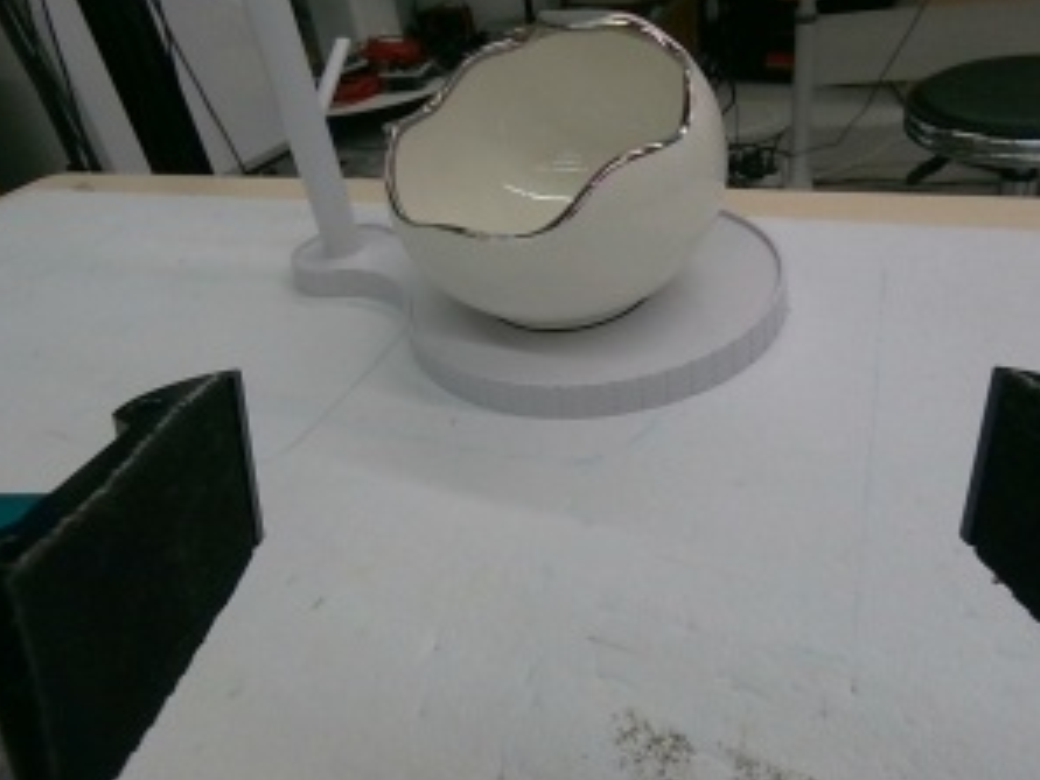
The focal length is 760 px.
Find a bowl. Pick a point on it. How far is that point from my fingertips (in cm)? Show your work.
Where the fingertips would meet: pixel (588, 414), depth ≈ 11.2 cm
Bowl: pixel (558, 159), depth ≈ 34.7 cm
Forward = object depth - fingertip depth = 34.7 - 11.2 = 23.5 cm
Right of the fingertips ≈ 0.5 cm
Down from the fingertips ≈ -10.3 cm
Distance = sqrt(forward^2 + right^2 + down^2) = sqrt(23.5^2 + 0.5^2 + (-10.3)^2) = 25.7 cm
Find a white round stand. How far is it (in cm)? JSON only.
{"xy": [635, 362], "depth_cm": 28.8}
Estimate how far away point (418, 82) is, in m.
3.036
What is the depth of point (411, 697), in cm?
20.1
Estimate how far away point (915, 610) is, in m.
0.201
